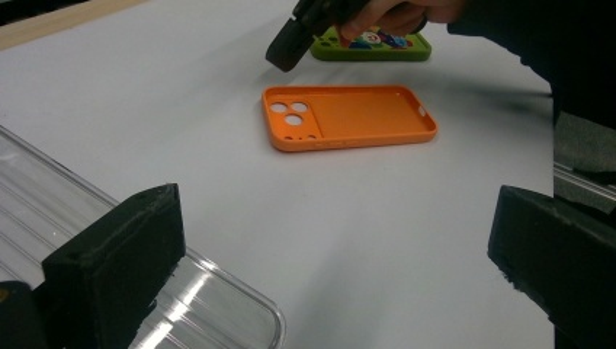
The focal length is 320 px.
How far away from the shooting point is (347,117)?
29.5 centimetres

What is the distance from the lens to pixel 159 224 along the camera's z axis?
7.1 cm

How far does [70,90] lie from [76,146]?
0.244ft

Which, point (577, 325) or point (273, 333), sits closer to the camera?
point (577, 325)

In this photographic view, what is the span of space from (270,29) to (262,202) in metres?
0.265

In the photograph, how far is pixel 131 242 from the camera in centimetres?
6.2

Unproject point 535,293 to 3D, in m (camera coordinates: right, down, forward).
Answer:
(0.054, 0.028, 0.074)

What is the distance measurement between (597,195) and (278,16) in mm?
1564

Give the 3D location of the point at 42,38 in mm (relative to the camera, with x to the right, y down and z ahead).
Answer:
(-274, -141, 324)

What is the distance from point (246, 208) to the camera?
0.715 ft

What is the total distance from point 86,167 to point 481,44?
495 millimetres

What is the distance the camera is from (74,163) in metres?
0.224

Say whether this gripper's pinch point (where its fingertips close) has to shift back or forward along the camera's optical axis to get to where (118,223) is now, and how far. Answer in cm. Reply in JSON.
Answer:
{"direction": "back", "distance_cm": 5.0}

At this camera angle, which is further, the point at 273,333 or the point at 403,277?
the point at 403,277

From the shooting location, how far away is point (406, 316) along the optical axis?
184 mm

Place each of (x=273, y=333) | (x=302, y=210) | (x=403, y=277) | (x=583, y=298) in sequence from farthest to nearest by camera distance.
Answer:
(x=302, y=210) > (x=403, y=277) > (x=273, y=333) > (x=583, y=298)

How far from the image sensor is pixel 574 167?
144.3 cm

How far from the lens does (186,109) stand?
27.7 cm

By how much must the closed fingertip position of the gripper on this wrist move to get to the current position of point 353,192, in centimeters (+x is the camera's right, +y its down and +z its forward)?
(2.5, 0.6, 12.6)

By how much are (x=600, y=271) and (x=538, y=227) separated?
0.046 ft

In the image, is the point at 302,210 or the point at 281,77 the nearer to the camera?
the point at 302,210

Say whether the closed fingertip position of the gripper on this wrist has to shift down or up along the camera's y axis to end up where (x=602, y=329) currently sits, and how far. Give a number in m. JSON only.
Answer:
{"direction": "down", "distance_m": 0.022}

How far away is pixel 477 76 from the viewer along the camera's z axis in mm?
383

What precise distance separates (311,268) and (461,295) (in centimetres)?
9.5

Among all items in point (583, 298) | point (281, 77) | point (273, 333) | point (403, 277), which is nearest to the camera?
point (583, 298)

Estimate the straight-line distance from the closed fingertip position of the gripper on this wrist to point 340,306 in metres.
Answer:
0.098

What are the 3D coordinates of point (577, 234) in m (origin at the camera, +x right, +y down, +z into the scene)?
(0.056, 0.012, 0.064)
